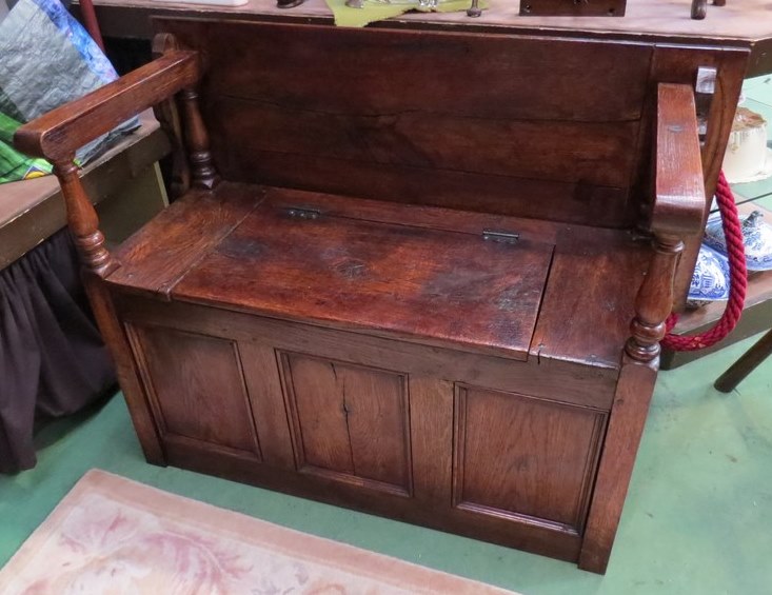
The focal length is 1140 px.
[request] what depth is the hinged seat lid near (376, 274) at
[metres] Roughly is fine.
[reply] Depth: 2.04 m.
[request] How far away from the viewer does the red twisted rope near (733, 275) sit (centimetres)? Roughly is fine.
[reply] Looks like 217 cm.
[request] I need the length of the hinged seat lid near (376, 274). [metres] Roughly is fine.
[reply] Approximately 0.60 m.
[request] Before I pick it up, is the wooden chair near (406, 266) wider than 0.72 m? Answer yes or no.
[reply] Yes
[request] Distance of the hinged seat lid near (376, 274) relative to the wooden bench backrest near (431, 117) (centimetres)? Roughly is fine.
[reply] About 32 cm, straight-line.
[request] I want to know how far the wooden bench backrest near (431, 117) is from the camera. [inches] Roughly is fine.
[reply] Its depth is about 83 in.
